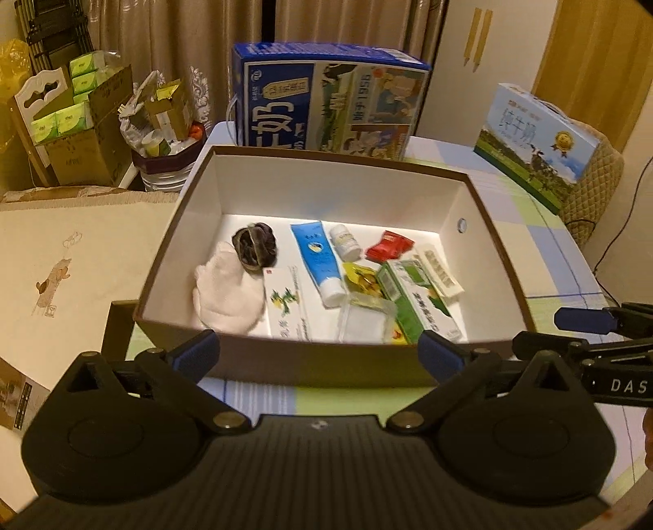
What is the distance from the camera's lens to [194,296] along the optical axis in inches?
12.10

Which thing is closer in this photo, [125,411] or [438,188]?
[125,411]

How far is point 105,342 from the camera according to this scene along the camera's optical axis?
43.1 centimetres

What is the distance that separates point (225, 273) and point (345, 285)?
0.463ft

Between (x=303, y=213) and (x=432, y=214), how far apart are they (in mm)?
189

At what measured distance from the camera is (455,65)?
970 millimetres

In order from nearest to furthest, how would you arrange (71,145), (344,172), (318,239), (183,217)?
(183,217), (344,172), (318,239), (71,145)

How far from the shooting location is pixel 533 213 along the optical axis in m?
0.538

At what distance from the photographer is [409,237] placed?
442 millimetres

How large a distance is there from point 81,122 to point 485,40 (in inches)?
53.28

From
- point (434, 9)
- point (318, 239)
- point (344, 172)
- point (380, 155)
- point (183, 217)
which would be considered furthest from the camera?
point (434, 9)

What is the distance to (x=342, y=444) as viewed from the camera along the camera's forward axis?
53 millimetres

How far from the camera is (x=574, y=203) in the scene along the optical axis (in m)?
0.714

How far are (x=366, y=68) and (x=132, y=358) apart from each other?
1.508ft

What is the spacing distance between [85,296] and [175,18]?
1352mm

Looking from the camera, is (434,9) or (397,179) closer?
(397,179)

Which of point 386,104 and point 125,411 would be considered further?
point 386,104

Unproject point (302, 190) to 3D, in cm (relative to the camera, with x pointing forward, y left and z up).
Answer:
(39.9, 2.2, 9.1)

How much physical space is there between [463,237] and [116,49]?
6.003ft

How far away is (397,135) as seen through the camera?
1.510 ft

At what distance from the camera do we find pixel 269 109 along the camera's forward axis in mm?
357

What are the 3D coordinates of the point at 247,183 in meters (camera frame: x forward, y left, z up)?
(0.390, 0.096, 0.101)

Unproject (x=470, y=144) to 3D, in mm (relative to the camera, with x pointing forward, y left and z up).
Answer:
(943, -542, 409)
